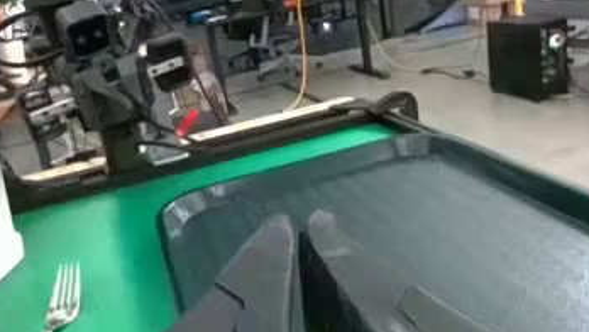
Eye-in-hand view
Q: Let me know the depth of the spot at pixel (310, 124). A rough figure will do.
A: I'd estimate 84 centimetres.
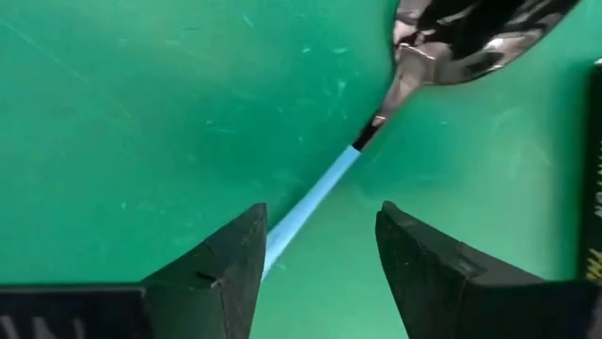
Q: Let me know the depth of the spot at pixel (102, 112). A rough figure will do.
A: I'd estimate 12 centimetres.
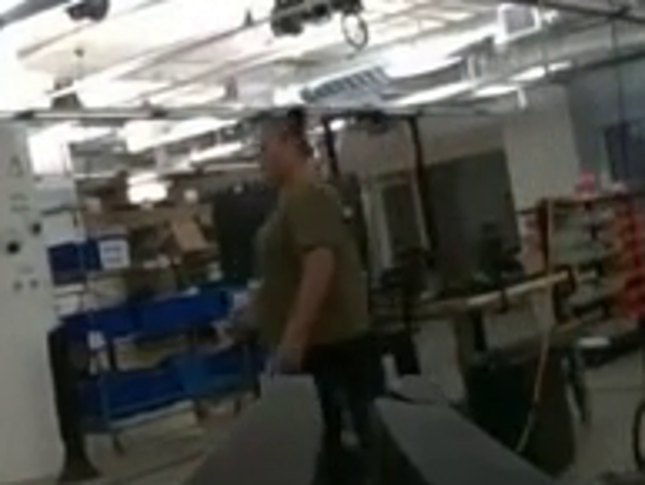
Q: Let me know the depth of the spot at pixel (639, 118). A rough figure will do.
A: I'd estimate 501 centimetres.
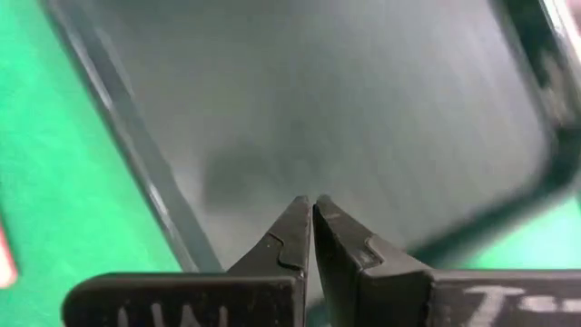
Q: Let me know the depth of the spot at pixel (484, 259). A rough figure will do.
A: I'd estimate 26 centimetres.
